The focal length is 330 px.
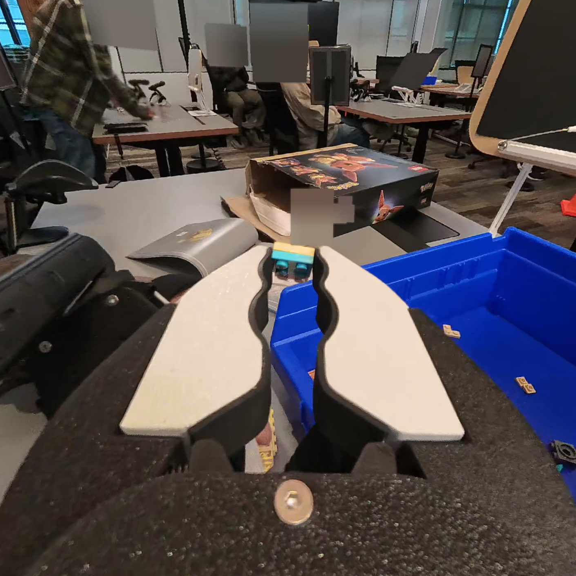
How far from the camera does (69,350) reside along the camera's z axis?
0.169 meters

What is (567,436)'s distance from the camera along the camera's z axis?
0.271m

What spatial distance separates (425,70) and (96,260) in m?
3.083

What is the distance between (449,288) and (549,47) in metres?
0.336

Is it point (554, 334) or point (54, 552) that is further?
point (554, 334)

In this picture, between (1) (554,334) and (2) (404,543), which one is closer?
(2) (404,543)

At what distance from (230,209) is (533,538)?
2.122 ft

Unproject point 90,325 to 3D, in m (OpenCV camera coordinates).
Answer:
(-0.098, 0.018, 0.168)

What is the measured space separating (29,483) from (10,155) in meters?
2.794

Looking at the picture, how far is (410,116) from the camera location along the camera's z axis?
2.212 metres

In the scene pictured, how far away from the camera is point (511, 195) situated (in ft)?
1.495

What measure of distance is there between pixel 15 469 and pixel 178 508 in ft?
0.982

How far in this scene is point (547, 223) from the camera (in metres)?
2.458

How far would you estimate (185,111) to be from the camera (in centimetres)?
232.2

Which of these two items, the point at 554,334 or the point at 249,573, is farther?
the point at 554,334

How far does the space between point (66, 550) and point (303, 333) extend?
0.255 meters

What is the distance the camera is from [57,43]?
1.476 metres

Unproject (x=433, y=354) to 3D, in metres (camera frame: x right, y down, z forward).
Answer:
(0.036, 0.016, 0.081)

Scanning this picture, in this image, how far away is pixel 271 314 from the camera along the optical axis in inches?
15.53

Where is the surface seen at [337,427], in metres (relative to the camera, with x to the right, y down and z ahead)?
(0.011, 0.030, 0.074)

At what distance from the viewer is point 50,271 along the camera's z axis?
0.451 ft
